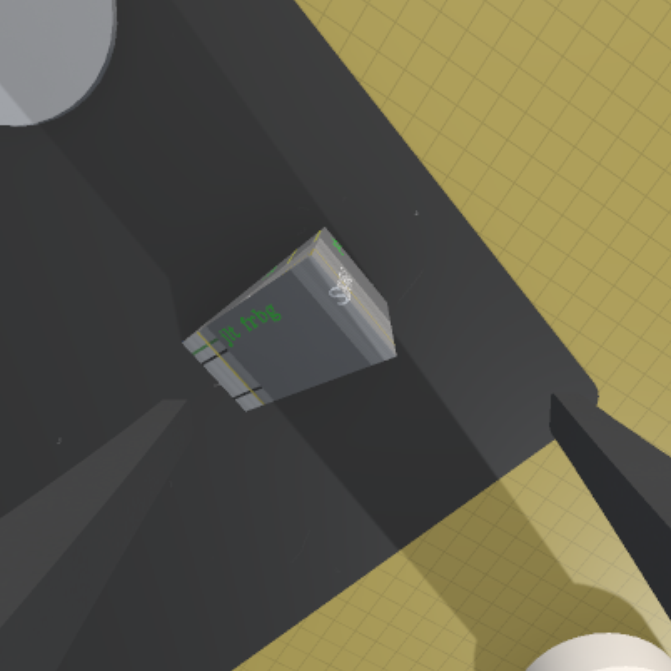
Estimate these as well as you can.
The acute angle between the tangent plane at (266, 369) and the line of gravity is 50°.
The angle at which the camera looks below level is 72°.
